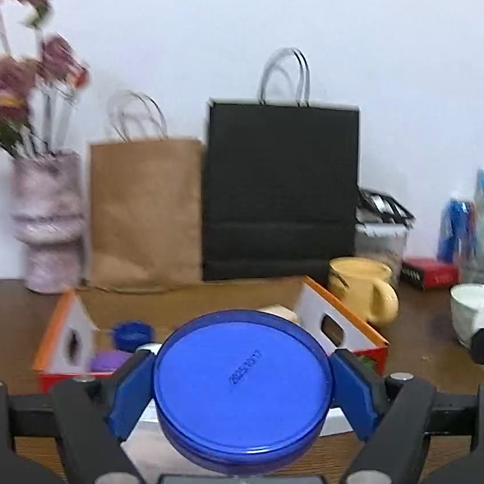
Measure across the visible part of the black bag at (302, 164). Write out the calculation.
Real span ≈ 25.2 cm
Edges: (205, 163), (357, 166)
Span in the image = √((357 - 205)² + (166 - 163)²) = 152 px
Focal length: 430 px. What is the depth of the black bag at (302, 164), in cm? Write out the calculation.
Distance = focal length · real span / span in the image = 430 · 25.2 / 152 = 71.3 cm
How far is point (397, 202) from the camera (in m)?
0.84
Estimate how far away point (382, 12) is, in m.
0.73
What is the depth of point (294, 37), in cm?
73.7
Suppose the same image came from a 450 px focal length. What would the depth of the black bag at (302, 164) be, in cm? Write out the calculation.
Distance = focal length · real span / span in the image = 450 · 25.2 / 152 = 74.6 cm
